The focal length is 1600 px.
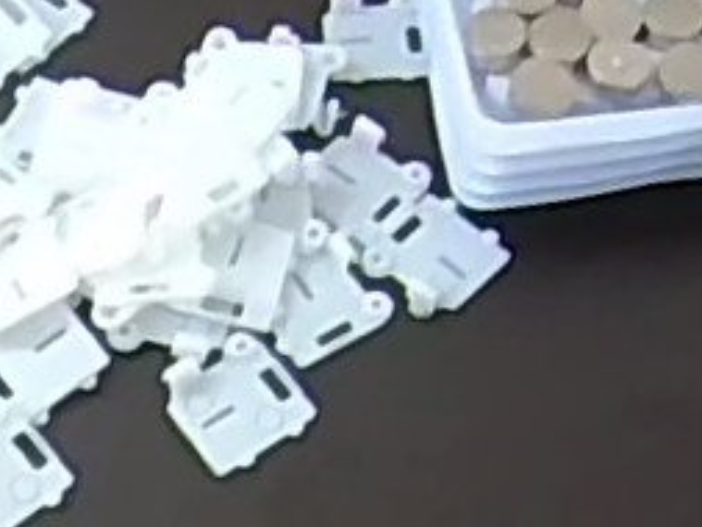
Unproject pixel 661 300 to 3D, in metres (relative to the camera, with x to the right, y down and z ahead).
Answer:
(0.057, 0.007, 0.291)

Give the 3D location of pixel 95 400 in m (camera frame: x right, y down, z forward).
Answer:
(-0.043, 0.023, 0.271)

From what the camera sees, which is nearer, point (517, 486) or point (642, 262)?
point (517, 486)

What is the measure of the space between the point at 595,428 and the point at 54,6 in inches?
5.31

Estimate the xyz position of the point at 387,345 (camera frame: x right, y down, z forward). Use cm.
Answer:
(0.6, 1.4, 28.0)

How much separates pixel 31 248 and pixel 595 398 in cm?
10.1

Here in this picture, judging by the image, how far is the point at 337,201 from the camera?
29.3 centimetres

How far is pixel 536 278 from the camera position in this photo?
0.290 meters

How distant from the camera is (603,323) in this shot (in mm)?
287

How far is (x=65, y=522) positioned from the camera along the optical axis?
0.260m

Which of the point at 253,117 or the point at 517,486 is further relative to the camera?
the point at 253,117

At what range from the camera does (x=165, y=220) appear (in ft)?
0.910

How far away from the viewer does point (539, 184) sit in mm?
283

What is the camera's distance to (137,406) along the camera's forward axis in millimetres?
271

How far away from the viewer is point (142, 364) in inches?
10.81

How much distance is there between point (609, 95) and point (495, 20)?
0.080 ft

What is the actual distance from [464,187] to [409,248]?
0.054 ft

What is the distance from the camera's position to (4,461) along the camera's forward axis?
0.264 metres

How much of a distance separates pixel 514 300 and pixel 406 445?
0.036 m
